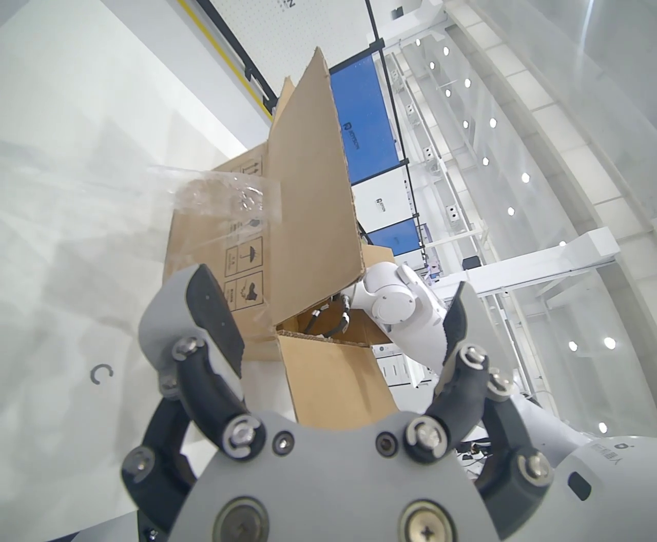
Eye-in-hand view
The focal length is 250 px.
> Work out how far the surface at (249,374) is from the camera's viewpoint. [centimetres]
38.8 cm
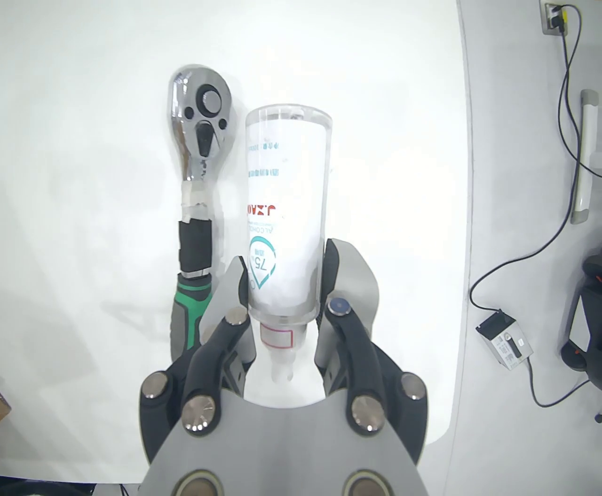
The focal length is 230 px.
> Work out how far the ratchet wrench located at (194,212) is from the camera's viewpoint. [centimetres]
13.8 cm
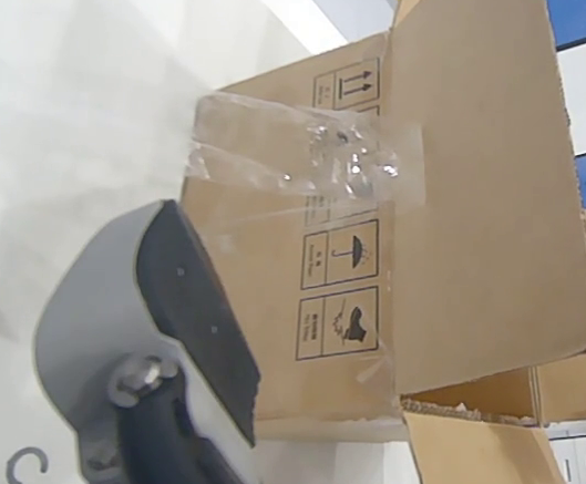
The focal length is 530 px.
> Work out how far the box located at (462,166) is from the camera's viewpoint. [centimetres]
23.8 cm
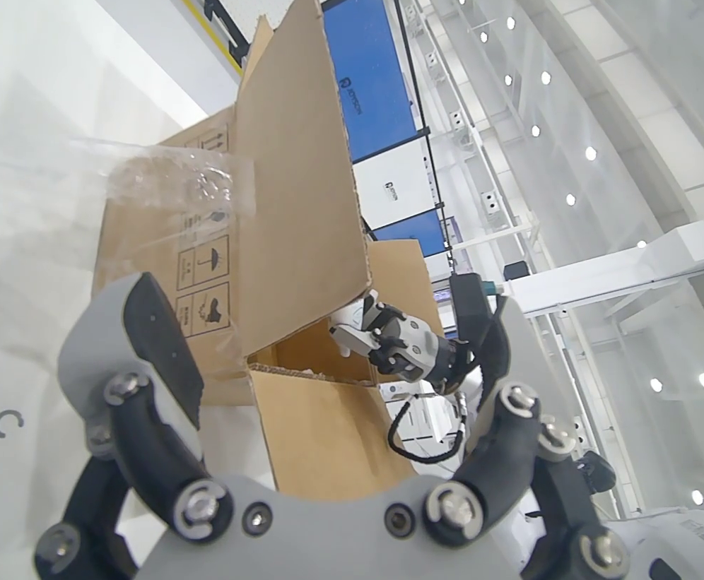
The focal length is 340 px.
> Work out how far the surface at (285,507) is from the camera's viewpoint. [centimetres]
6.0 cm
